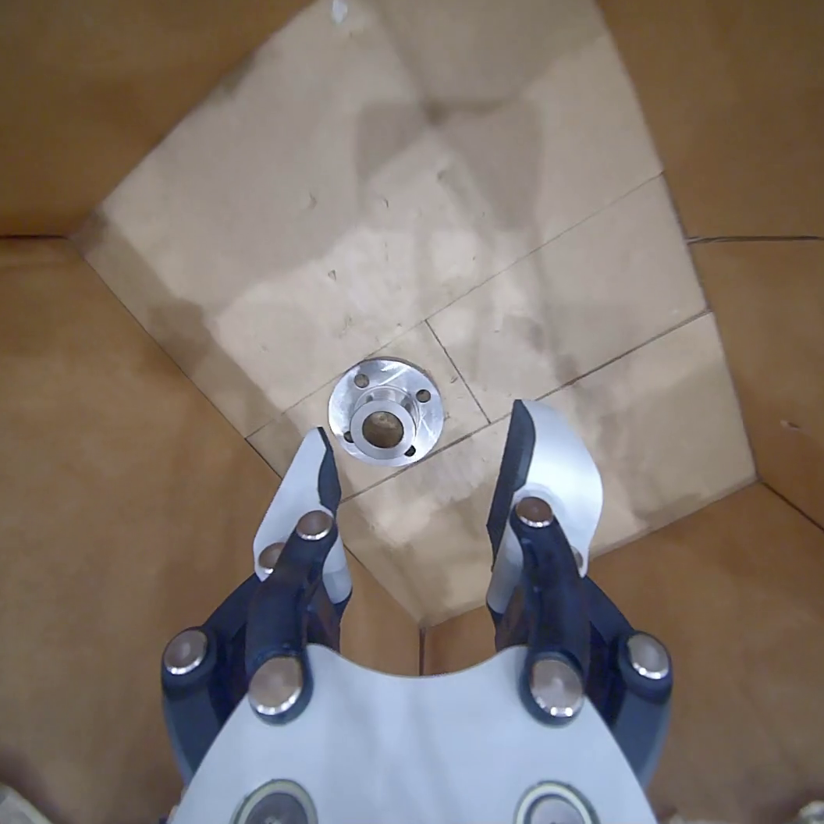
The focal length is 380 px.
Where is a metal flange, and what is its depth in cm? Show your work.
Location: (385, 407)
Edge pixels: (328, 412), (443, 412)
Size in the image = 443 - 328 = 115 px
Physical size ≈ 5.9 cm
Distance = focal length * physical size / size in the image = 380 * 5.9 / 115 = 19.5 cm
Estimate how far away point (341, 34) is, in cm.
13.2
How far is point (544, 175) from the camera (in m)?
0.154
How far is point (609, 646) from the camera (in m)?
0.073
